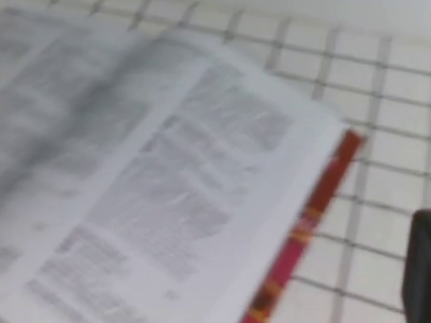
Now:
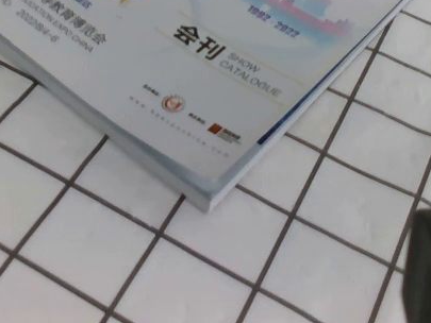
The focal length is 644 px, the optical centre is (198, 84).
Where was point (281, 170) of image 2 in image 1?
out of view
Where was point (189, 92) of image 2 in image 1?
out of view
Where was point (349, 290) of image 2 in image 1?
out of view
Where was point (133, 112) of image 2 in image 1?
out of view
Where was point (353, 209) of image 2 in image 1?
out of view
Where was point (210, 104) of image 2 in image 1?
out of view
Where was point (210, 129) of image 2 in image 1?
out of view
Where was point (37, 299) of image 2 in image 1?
out of view
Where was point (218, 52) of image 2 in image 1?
out of view
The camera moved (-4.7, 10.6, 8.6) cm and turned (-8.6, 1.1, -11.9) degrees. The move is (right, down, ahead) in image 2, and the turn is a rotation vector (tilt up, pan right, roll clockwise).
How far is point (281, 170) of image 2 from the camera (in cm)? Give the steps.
Match in image 1: out of view, so can't triangulate
Depth by eye ≈ 31.0 cm
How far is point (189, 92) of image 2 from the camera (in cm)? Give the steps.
Match in image 1: out of view, so can't triangulate
Depth by eye ≈ 31.4 cm
